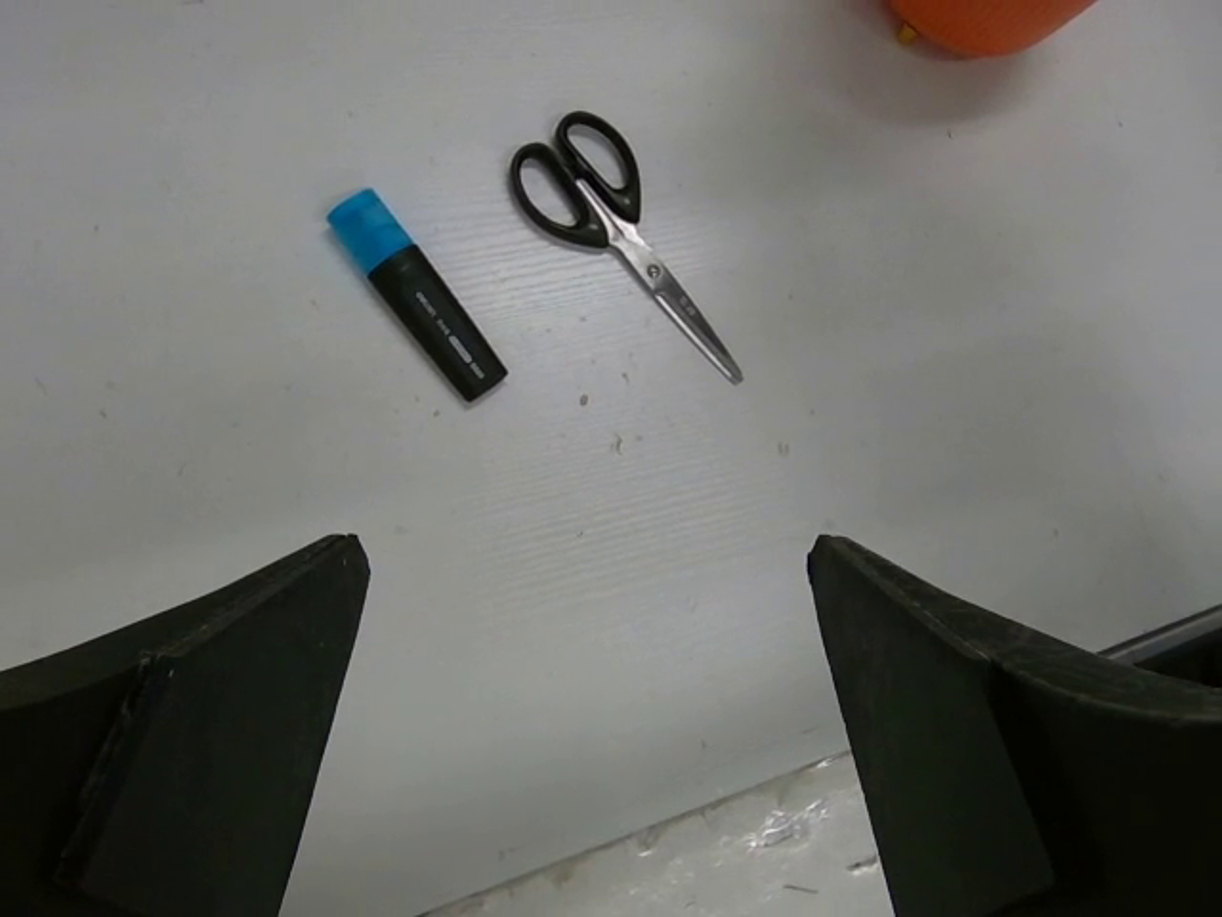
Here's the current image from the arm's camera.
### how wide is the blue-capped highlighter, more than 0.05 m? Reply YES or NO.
NO.

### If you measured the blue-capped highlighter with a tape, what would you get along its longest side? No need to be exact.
About 0.10 m.

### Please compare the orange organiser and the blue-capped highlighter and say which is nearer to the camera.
The blue-capped highlighter.

